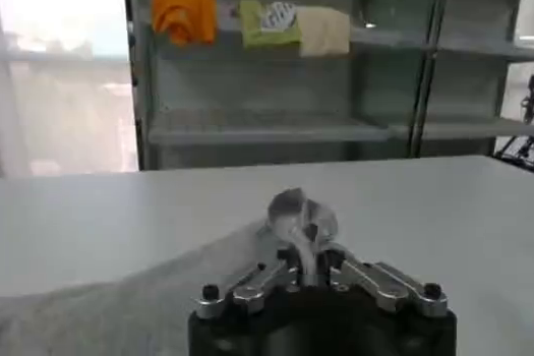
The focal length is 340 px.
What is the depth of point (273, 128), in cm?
123.1
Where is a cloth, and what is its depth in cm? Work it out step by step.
Pixel: (184, 8)
Endpoints: (152, 17), (216, 17)
Size in the image = 216 - 152 = 64 px
Actual size ≈ 18.3 cm
Depth = focal length · actual size / size in the image = 340 · 18.3 / 64 = 97.2 cm
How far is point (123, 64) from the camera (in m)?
1.468
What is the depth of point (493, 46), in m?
1.461
